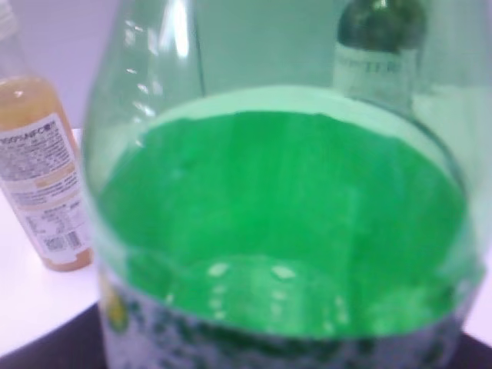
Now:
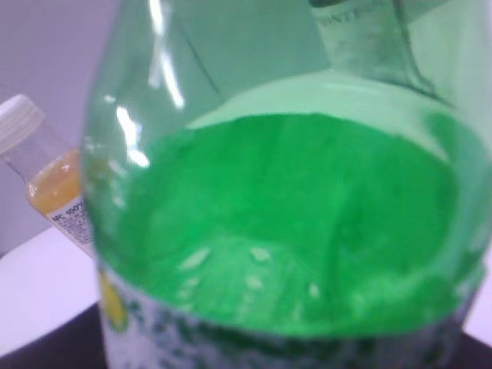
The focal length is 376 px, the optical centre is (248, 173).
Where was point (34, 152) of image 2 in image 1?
out of view
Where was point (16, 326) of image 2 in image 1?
out of view
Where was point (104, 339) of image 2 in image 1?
on the gripper
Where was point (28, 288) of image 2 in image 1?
out of view
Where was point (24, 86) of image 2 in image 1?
out of view
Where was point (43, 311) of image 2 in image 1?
out of view
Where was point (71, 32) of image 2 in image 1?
out of view
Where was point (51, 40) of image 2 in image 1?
out of view
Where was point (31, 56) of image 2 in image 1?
out of view
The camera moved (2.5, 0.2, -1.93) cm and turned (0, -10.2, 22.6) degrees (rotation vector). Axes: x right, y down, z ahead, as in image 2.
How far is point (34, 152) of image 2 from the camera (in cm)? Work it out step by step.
In image 1: out of view, so can't triangulate
Depth by eye ≈ 24.0 cm
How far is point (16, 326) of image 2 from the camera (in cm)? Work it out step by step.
In image 1: out of view, so can't triangulate
Depth by eye ≈ 36.0 cm
